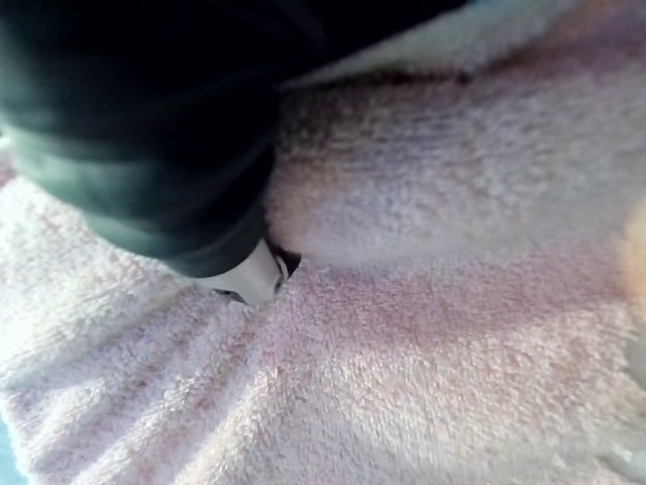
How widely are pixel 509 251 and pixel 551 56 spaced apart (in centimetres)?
6.4

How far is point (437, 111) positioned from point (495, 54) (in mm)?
17

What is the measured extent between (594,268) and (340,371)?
0.343 ft

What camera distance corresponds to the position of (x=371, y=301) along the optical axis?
4.21 inches

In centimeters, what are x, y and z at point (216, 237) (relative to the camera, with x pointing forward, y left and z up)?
(8.9, 2.9, 0.5)

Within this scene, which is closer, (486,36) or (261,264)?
(486,36)

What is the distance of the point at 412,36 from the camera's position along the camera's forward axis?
7.1cm

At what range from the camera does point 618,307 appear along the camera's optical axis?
0.117 m

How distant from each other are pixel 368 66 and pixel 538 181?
0.061 m

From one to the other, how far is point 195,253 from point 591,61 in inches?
4.52

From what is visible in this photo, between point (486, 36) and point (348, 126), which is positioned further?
point (348, 126)

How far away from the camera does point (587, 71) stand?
0.241 ft

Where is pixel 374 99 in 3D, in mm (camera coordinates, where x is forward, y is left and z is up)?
(87, -17, 44)

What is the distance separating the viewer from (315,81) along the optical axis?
0.080 metres

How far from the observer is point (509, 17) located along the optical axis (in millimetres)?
67

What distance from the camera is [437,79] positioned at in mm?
82

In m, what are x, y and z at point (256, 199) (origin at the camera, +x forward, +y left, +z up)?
(0.091, 0.017, 0.016)

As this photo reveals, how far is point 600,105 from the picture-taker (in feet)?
0.258

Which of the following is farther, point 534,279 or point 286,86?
point 534,279

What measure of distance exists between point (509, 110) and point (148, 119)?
8.7 centimetres

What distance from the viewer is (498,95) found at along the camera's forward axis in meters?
0.079
